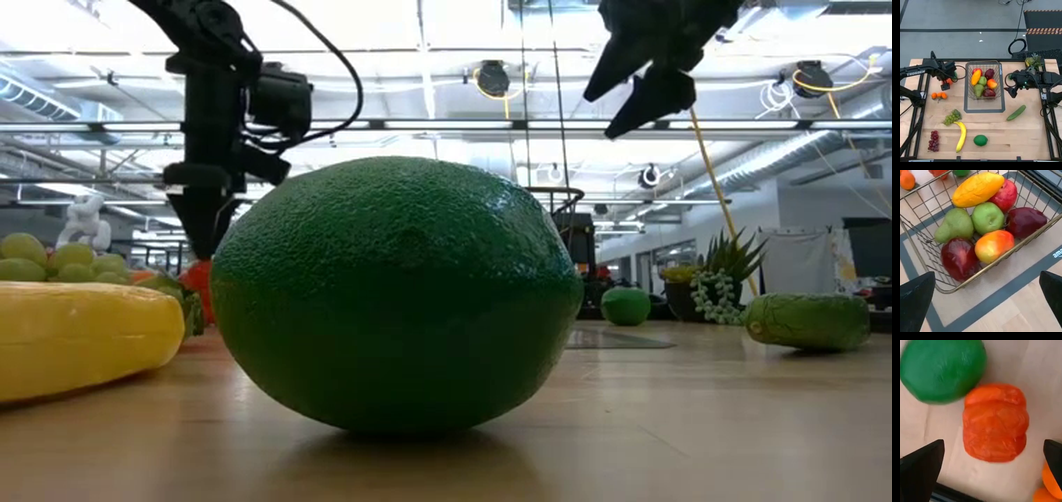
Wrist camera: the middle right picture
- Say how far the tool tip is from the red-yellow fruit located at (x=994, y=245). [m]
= 0.139
